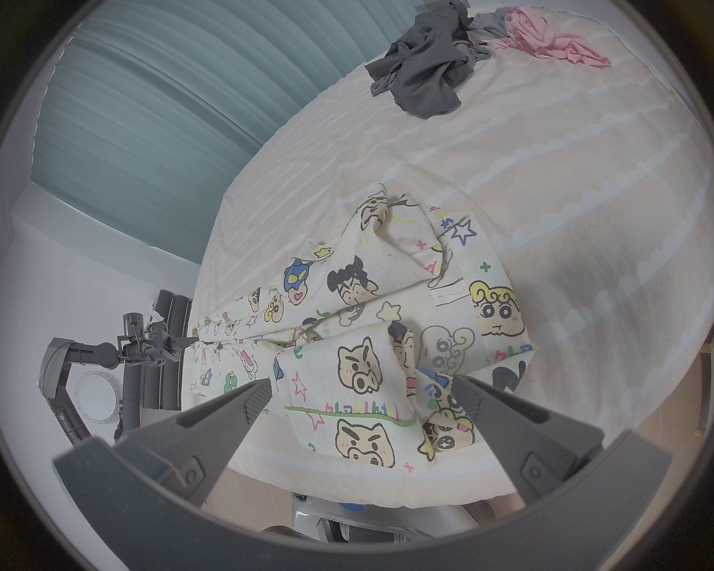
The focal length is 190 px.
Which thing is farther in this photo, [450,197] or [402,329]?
[450,197]

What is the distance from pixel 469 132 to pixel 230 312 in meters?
0.479

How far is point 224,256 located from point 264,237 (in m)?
0.275

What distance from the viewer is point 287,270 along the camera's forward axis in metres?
0.226

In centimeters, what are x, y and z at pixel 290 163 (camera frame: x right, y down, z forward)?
(-18.5, -34.7, 47.4)

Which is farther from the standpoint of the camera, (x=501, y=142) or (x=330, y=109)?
(x=330, y=109)

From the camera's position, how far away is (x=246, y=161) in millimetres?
1253

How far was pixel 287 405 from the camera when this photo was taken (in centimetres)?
17.1

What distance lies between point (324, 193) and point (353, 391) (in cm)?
29.4

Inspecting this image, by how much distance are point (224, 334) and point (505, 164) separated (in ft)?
1.539

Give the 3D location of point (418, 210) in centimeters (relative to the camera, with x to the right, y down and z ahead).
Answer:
(5.3, -6.5, 15.5)

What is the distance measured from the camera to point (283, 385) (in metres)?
0.178

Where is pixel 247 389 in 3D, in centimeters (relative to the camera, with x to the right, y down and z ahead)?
(-4.9, 4.7, 7.4)

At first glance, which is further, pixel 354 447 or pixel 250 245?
pixel 250 245

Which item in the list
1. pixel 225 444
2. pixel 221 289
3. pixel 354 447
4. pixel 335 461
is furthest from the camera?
pixel 221 289

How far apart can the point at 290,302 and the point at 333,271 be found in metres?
0.071

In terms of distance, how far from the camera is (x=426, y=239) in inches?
5.92

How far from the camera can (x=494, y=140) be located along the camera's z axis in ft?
0.511

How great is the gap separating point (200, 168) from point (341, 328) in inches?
74.12

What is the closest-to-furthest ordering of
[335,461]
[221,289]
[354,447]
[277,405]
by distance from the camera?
[354,447] < [335,461] < [277,405] < [221,289]

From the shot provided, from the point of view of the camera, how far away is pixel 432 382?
0.107m

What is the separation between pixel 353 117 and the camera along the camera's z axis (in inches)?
14.78

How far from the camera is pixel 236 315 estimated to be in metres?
0.316
